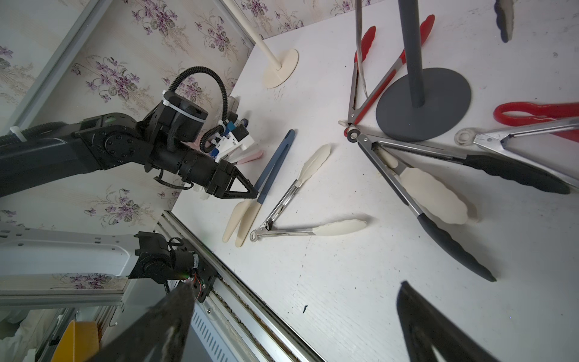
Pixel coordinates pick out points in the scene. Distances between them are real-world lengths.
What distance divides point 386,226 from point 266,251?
23.7cm

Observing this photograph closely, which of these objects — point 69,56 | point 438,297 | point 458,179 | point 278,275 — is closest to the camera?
point 438,297

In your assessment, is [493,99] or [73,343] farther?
[73,343]

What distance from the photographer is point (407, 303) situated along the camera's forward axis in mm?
83

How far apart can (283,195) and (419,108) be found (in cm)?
29.8

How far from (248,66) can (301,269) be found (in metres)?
0.725

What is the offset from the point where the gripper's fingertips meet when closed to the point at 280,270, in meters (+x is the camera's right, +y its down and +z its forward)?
(-0.021, 0.111, 0.294)

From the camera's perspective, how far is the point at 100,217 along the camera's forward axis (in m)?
0.625

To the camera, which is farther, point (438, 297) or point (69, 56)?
point (69, 56)

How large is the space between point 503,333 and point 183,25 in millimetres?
980

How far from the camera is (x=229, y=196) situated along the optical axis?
413 mm

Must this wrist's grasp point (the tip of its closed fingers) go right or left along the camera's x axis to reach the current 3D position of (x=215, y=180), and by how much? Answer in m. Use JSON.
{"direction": "left", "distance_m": 0.143}

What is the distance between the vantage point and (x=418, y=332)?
7.5cm

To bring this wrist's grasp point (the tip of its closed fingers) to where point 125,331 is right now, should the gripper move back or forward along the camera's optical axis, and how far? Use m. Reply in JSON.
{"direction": "back", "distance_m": 0.028}

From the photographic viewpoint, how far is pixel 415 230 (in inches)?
11.48

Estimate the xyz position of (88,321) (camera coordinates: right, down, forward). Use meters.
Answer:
(-0.723, 0.468, 0.721)

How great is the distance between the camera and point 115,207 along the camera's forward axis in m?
0.646

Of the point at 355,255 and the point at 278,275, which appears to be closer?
the point at 355,255

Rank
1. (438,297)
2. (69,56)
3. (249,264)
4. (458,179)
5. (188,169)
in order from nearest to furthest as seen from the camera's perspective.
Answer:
1. (438,297)
2. (458,179)
3. (188,169)
4. (249,264)
5. (69,56)

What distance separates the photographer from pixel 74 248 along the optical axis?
0.337 meters

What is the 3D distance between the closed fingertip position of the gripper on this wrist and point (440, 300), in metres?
0.257

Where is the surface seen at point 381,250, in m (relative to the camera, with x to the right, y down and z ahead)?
(0.136, 0.099, 0.306)

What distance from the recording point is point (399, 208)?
314 mm

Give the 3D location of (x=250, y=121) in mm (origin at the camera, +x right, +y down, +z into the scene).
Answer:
(-129, -170, 639)

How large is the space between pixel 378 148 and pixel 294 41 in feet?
1.710

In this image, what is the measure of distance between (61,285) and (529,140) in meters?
1.075

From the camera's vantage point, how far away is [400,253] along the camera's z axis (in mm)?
292
